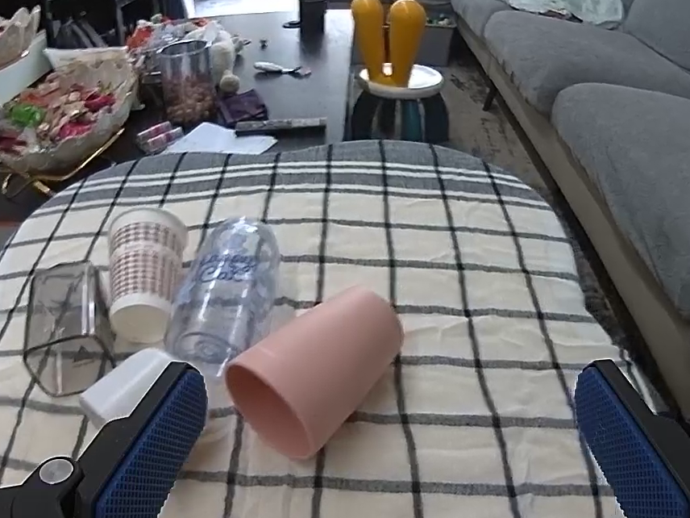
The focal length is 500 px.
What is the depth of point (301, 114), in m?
0.900
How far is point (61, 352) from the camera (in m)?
0.335
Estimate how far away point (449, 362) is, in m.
0.360
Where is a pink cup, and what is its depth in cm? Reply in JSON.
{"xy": [300, 383], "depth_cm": 26.3}
